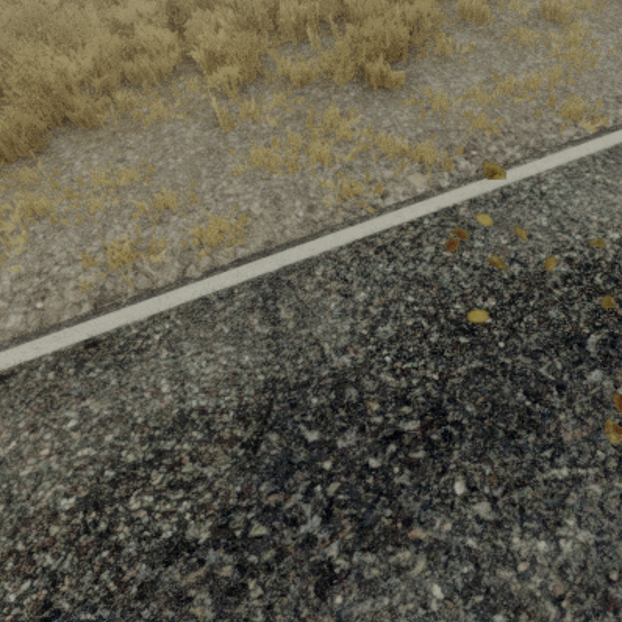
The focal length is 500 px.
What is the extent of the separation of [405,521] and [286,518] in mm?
652

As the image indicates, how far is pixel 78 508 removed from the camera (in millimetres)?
3048

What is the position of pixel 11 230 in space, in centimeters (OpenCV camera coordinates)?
(-253, -71, 469)

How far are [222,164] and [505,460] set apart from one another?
369cm

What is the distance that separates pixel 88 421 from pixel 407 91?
447 centimetres

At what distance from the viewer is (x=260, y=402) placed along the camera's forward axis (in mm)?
3278

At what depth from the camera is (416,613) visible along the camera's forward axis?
8.18ft

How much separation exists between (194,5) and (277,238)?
4.47 meters

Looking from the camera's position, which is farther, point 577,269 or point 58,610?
point 577,269

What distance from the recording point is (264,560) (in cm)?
274

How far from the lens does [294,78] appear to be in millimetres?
5463

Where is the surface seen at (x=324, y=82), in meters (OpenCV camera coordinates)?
(0.18, -2.62, 5.63)

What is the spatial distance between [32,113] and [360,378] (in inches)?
163

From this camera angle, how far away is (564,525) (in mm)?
2602

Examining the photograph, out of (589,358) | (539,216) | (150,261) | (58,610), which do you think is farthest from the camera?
(150,261)

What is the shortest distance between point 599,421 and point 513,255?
141 centimetres

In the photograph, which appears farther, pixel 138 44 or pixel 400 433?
pixel 138 44

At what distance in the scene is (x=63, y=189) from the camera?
475 cm

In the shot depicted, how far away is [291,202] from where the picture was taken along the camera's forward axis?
4561 mm

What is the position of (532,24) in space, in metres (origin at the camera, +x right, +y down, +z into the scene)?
(2.89, -3.75, 6.03)

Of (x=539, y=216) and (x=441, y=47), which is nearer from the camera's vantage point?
(x=539, y=216)

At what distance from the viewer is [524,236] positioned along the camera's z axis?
12.5ft

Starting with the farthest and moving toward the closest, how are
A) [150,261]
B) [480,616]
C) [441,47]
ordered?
[441,47] → [150,261] → [480,616]
